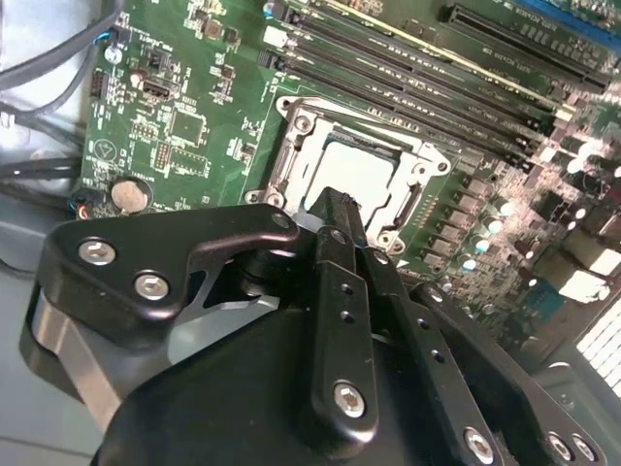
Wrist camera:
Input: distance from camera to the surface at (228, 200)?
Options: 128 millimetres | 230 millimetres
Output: 230 millimetres
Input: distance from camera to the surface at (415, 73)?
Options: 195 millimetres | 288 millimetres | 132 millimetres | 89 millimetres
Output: 195 millimetres
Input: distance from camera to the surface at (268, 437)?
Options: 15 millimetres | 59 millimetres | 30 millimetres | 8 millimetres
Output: 59 millimetres
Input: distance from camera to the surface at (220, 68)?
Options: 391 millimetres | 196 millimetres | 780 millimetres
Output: 196 millimetres
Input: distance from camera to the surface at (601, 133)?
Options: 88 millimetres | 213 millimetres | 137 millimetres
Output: 213 millimetres
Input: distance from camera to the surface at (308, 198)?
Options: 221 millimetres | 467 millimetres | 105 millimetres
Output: 221 millimetres
